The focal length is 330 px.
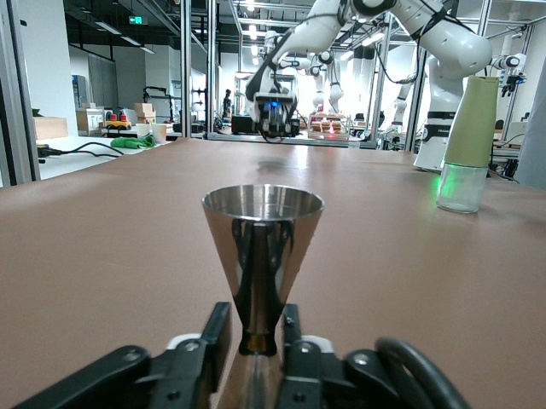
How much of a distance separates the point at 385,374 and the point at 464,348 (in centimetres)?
16.6

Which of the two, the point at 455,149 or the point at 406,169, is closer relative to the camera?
the point at 455,149

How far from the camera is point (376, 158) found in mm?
1312

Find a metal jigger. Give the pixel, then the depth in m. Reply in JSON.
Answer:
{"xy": [263, 256], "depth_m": 0.112}

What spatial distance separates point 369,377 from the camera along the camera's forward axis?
3.94 inches

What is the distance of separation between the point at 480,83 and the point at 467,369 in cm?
50.2

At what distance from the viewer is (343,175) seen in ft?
2.930

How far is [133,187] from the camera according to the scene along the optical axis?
0.636 meters

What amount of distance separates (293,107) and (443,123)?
1.520ft

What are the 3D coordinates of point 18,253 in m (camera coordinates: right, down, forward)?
(-0.260, 0.046, 0.330)

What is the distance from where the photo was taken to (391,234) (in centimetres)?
45.4

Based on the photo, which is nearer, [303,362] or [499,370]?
[303,362]

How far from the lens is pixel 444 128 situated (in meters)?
1.008

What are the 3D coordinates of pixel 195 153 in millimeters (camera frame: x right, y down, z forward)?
(-286, -195, 1183)

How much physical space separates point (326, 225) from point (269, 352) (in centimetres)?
34.5

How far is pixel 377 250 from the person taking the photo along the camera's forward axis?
15.59 inches

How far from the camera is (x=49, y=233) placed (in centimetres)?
38.6

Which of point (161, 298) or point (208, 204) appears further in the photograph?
point (161, 298)
